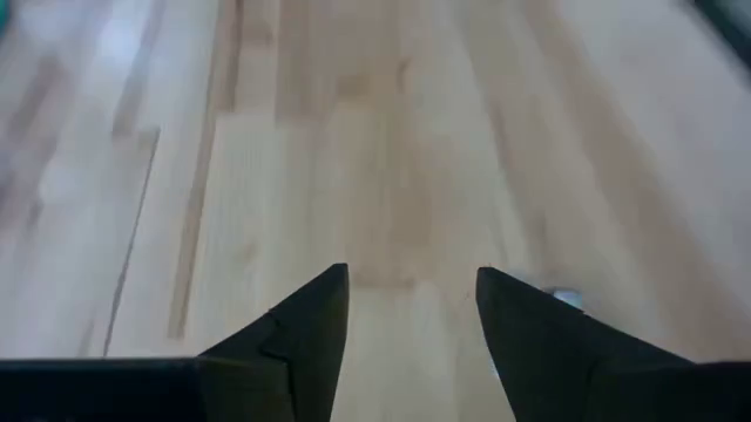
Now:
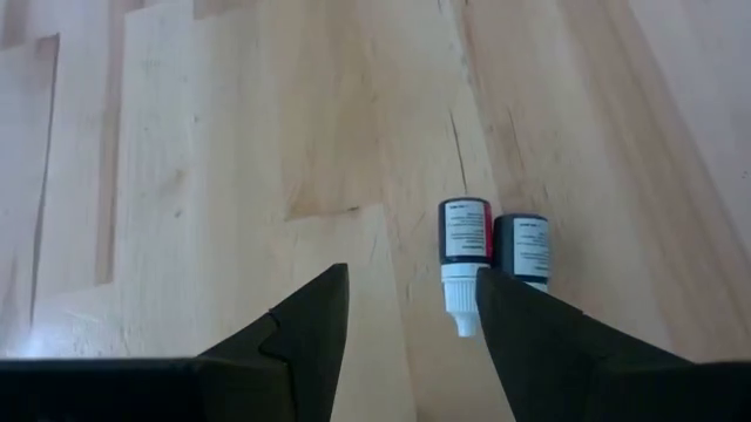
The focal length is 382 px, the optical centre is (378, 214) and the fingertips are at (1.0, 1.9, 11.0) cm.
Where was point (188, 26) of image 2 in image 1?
[269, 130]
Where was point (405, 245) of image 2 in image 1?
[454, 319]
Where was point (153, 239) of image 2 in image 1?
[223, 301]
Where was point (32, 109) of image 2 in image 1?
[128, 186]
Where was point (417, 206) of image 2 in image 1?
[464, 286]
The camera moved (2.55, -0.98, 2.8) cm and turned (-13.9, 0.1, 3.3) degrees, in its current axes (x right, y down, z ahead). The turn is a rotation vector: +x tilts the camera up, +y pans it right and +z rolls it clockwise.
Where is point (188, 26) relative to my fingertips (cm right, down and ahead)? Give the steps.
Match in image 1: (269, 130)
Lens distortion: small
Corrected for the turn = (269, 130) rotated by (13.9, -0.1, -3.3) degrees = (251, 33)
Disparity in x = 251 - 188 = 63 px
Pixels from centre = 251 - 378 = -127 px
Depth = (focal length × move right - pixels from centre × move ahead) / disparity = (382 × 2.55 - (-127) × 2.8) / 63 = (974.1 - (-355.6)) / 63 = 1329.7 / 63 = 21.1 cm
Right of the camera ≈ -10.7 cm
Down from the camera ≈ -10.6 cm
Offset = (right, down, depth) - fingertips = (-10.7, -10.6, 21.1) - (1.0, 1.9, 11.0) = (-11.7, -12.5, 10.1) cm
Between the fingers? no
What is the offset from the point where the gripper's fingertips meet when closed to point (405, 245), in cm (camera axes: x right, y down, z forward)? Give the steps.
Match in image 1: (454, 319)
Lens distortion: small
Corrected for the turn = (454, 319) rotated by (13.9, -0.1, -3.3) degrees = (454, 220)
Disparity in x = 454 - 405 = 49 px
Pixels from centre = 454 - 378 = 76 px
Depth = (focal length × move right - pixels from centre × move ahead) / disparity = (382 × 2.55 - 76 × 2.8) / 49 = (974.1 - 212.8) / 49 = 761.3 / 49 = 15.5 cm
Right of the camera = (x - centre x) × depth / focal length = (405 - 378) × 15.5 / 382 = 1.1 cm
Down from the camera = (y - centre y) × depth / focal length = (245 - 214) × 15.5 / 382 = 1.3 cm
Offset = (right, down, depth) - fingertips = (1.1, 1.3, 15.5) - (1.0, 1.9, 11.0) = (0.1, -0.6, 4.5) cm
Between the fingers? no
